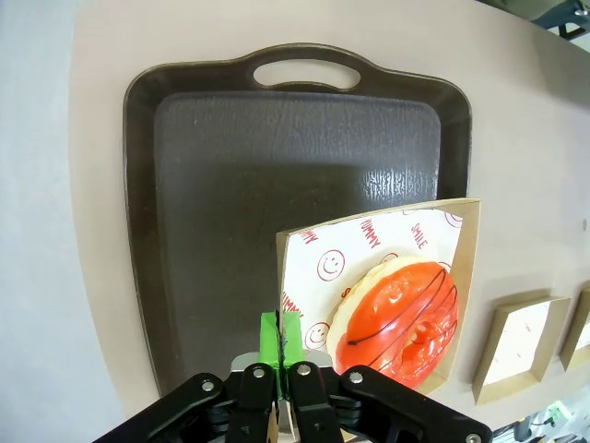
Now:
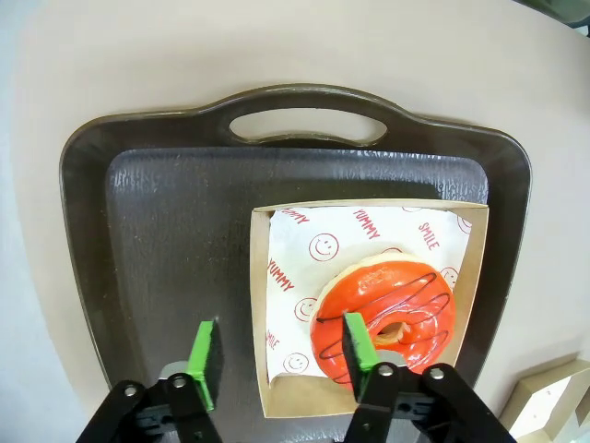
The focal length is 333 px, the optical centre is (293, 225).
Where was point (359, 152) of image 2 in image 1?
[341, 95]
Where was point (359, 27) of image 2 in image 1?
[340, 13]
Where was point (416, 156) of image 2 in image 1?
[383, 99]
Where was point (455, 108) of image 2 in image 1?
[411, 67]
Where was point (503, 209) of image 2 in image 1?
[454, 139]
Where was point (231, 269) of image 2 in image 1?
[249, 183]
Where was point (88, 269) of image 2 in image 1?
[135, 182]
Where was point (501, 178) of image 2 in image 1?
[450, 116]
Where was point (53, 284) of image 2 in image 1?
[93, 209]
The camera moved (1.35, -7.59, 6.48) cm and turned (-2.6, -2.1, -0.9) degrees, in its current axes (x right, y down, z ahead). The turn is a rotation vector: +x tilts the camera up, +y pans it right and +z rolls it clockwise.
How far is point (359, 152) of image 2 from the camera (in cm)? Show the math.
In image 1: (341, 95)
Lens distortion: too large to triangulate
Depth by eye ≈ 19.1 cm
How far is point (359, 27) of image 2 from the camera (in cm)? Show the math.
In image 1: (340, 13)
Lens distortion: too large to triangulate
Depth by eye ≈ 17.1 cm
